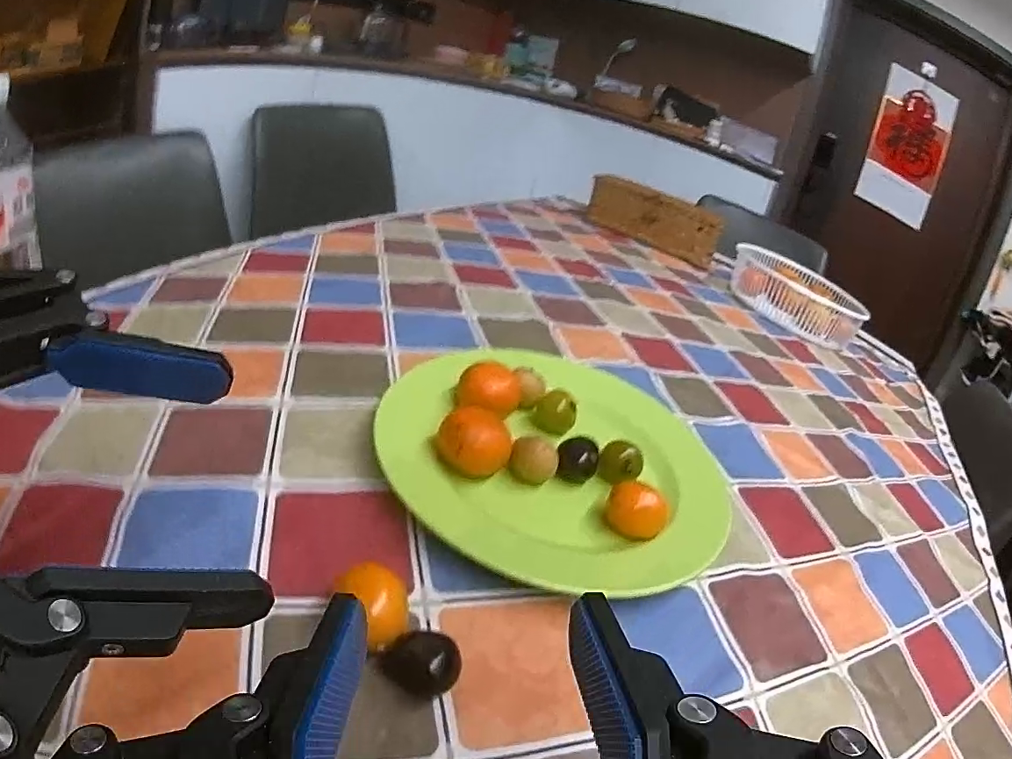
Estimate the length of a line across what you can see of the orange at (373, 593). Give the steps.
Actual size ~ 3.3 cm
Opposite edges: (356, 565), (399, 636)
Size in pixels = sqrt((399 - 356)**2 + (636 - 565)**2) = 83 px
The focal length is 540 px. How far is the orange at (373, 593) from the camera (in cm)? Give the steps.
Distance from the camera = focal length * actual size / size in pixels = 540 * 3.3 / 83 = 21.5 cm
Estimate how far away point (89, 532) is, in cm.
22.0
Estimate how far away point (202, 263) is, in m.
0.490
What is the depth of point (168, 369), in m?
0.143
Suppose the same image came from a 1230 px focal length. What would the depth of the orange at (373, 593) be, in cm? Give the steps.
Distance from the camera = focal length * actual size / size in pixels = 1230 * 3.3 / 83 = 48.9 cm
